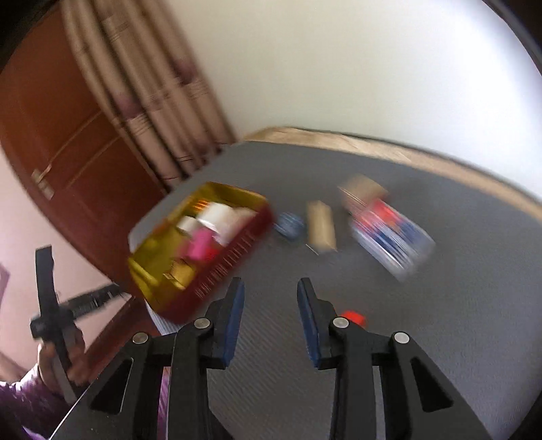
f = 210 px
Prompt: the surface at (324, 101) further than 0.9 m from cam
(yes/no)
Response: no

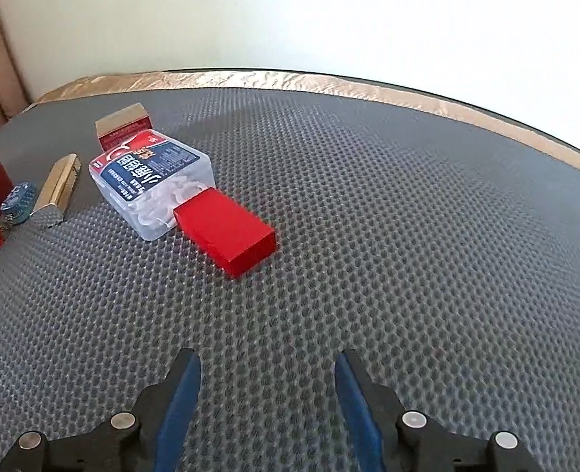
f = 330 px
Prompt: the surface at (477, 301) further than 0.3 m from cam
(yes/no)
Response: no

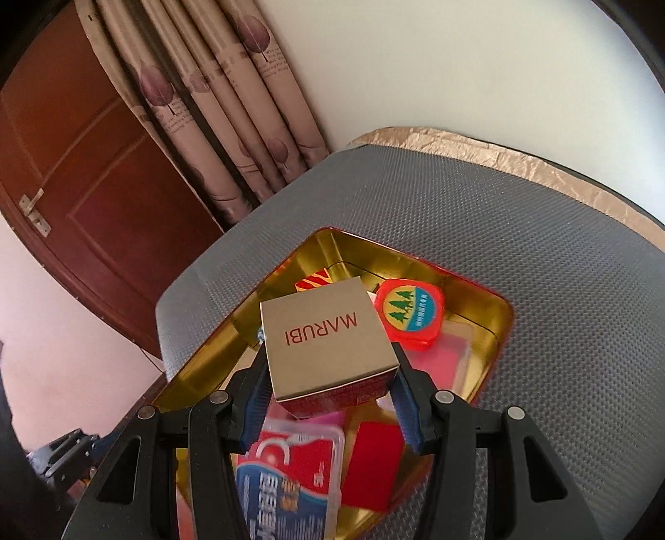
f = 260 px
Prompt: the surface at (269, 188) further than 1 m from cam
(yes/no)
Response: no

